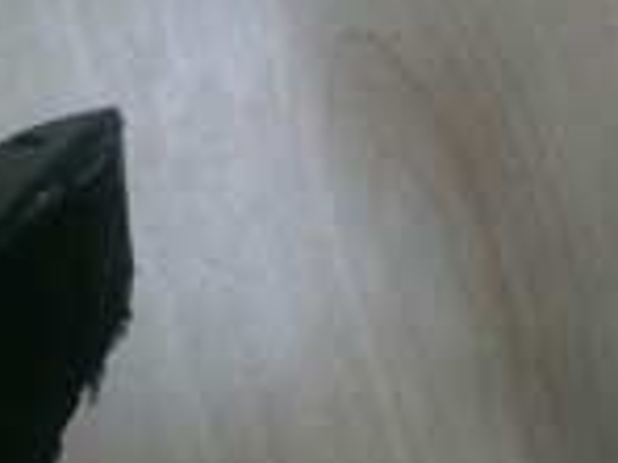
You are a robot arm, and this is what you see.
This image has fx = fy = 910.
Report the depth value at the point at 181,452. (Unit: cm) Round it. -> That's 17 cm.
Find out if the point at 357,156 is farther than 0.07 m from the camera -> yes
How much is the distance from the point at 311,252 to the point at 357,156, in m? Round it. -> ~0.02 m
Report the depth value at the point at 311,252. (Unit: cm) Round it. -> Roughly 16 cm.
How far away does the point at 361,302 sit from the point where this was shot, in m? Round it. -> Around 0.16 m.
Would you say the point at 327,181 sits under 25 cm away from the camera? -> yes
